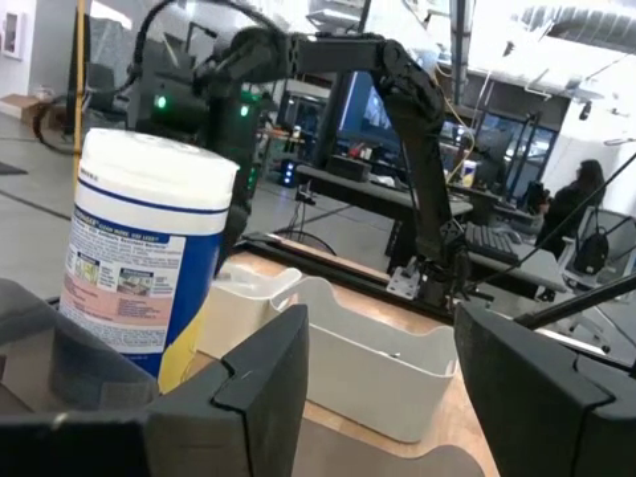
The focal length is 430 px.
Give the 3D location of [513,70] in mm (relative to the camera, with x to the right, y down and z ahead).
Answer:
(2270, -1947, 4856)

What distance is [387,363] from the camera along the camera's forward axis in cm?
37.9

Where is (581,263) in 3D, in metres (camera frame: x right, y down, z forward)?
(2.407, 0.223, 3.780)

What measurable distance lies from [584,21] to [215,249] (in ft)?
16.52

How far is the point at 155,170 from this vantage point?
287mm

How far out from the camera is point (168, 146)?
31.6 centimetres

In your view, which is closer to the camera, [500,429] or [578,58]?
[500,429]

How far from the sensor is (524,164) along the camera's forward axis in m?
4.63

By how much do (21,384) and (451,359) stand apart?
392mm

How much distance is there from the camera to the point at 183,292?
1.071 ft

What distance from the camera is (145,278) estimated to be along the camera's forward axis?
12.08 inches

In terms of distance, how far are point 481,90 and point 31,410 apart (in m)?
5.34

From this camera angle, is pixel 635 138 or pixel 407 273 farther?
pixel 635 138

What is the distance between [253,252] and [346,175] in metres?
0.44

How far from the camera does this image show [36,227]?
2.75 m

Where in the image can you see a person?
(571, 199)

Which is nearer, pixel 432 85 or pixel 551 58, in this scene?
pixel 432 85

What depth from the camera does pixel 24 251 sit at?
240.0cm
